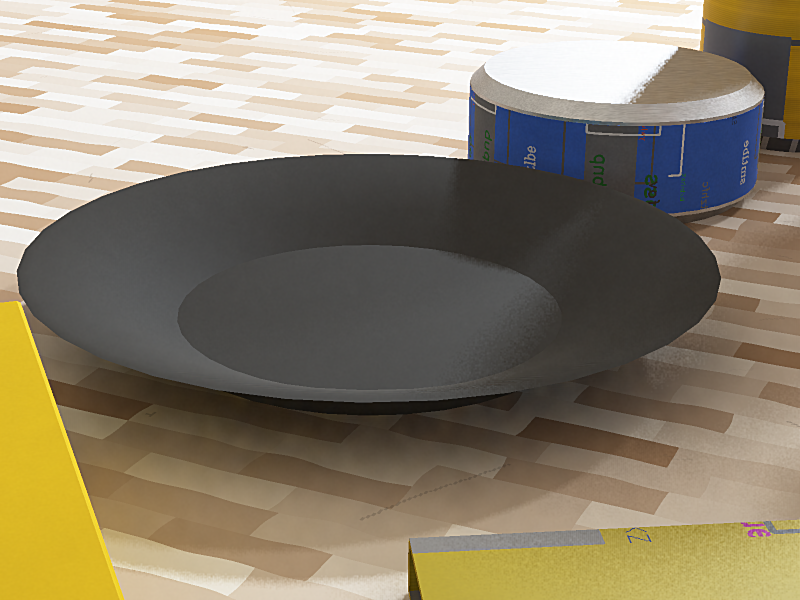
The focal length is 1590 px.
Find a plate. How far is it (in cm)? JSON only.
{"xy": [368, 280], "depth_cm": 39.0}
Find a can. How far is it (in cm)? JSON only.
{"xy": [624, 120], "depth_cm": 42.5}
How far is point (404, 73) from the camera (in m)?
0.602
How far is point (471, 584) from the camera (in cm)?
24.9
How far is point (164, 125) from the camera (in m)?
0.532
